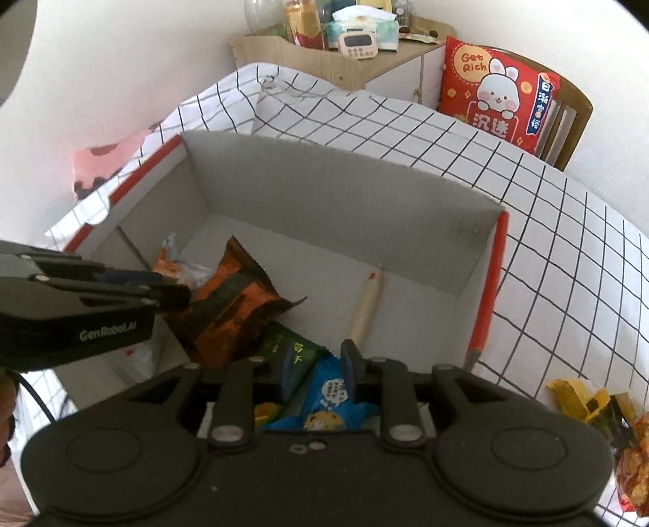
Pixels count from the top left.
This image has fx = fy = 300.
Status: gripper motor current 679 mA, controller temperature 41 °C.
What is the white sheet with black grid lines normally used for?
It is a tablecloth, used to cover and protect a table.
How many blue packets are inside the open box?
There is one blue packet in the box.
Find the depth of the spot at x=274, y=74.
44.9 cm.
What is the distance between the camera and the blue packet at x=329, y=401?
17.6 cm.
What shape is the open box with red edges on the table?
Rectangular
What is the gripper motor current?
679 mA
